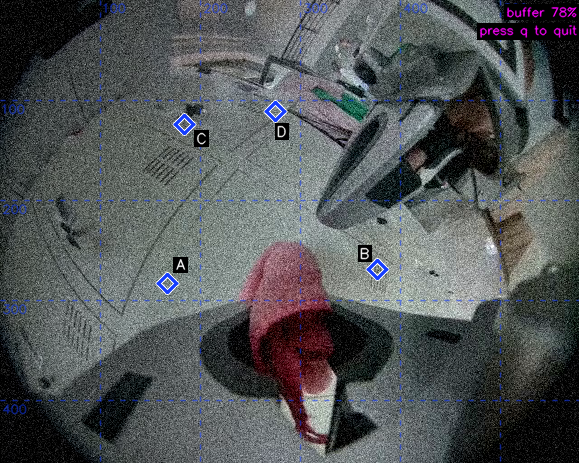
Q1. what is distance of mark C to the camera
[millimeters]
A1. 189 millimetres

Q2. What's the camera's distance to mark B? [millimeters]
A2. 263 millimetres

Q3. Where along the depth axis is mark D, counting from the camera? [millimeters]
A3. 325 millimetres

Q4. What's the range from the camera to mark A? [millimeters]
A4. 116 millimetres

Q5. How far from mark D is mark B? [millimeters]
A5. 496 millimetres

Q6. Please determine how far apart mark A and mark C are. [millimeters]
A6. 290 millimetres

